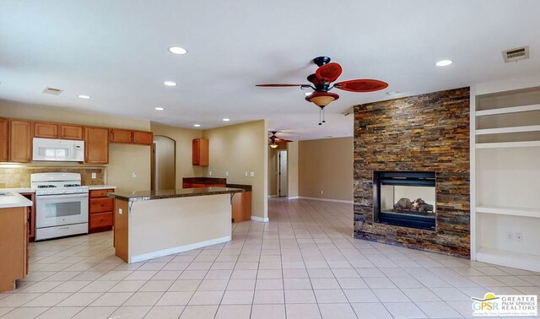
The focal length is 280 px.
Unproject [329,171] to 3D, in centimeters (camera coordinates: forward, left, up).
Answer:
(1056, -227, -47)

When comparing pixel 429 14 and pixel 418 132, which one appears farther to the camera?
pixel 418 132

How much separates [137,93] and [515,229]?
5891 mm

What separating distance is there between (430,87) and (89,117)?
648cm

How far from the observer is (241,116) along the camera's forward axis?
6.14 m

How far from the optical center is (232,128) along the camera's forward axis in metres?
7.38

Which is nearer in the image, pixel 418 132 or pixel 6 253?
pixel 6 253

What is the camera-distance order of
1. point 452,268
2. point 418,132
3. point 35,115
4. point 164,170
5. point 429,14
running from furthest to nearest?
point 164,170
point 35,115
point 418,132
point 452,268
point 429,14

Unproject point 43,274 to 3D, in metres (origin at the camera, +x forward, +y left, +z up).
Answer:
(3.34, 2.73, -1.39)

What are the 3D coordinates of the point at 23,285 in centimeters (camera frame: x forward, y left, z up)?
(303, 270, -138)

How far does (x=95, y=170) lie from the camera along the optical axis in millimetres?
5977

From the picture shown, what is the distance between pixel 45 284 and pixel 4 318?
28.2 inches

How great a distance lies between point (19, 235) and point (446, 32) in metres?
4.70

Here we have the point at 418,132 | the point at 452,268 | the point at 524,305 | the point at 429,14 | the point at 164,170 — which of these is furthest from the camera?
the point at 164,170

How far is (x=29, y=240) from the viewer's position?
188 inches

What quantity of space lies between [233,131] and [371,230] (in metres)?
4.21

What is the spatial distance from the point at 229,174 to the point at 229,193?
2.74 m

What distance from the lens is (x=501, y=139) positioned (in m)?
3.99

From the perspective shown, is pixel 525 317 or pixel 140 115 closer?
pixel 525 317

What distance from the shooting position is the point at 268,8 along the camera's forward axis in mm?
2049

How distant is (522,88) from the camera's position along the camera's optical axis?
11.8 feet

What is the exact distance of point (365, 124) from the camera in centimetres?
502

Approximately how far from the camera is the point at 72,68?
331 cm
